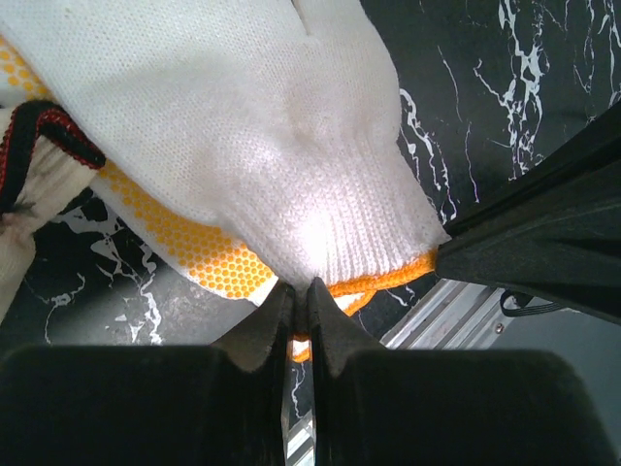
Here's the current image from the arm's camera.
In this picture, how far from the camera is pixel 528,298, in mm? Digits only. 339
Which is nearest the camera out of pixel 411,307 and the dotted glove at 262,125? dotted glove at 262,125
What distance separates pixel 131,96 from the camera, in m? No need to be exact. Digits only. 0.13
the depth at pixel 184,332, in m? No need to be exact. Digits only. 0.19
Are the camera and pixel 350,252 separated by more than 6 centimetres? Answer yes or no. Yes.
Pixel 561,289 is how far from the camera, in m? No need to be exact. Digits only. 0.12
